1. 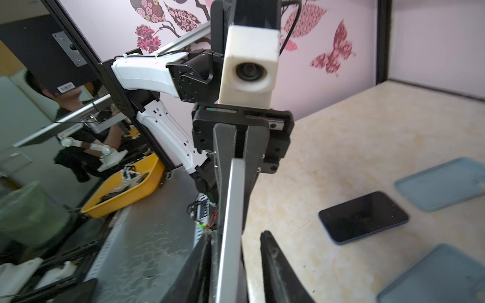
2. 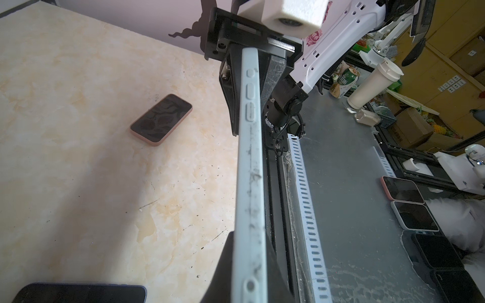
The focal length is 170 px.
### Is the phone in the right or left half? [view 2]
left

